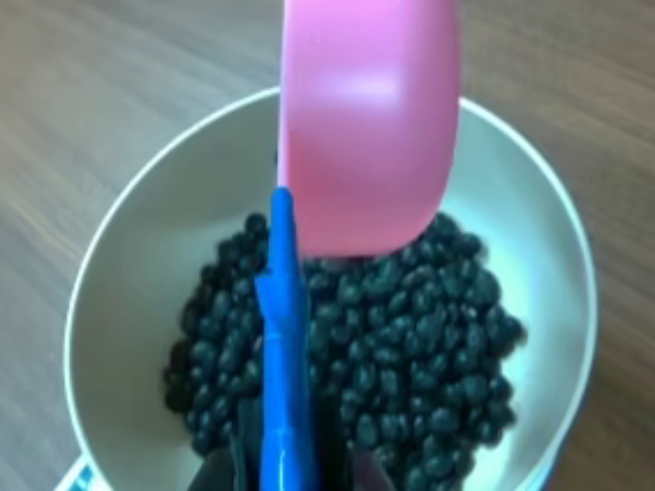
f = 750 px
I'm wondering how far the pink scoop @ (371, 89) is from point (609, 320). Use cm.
21.1
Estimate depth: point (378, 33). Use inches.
5.4
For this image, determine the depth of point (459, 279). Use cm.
27.7
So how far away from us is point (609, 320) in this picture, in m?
0.309
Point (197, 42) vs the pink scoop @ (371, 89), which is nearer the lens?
pink scoop @ (371, 89)
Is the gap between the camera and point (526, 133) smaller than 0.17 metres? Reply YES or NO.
NO
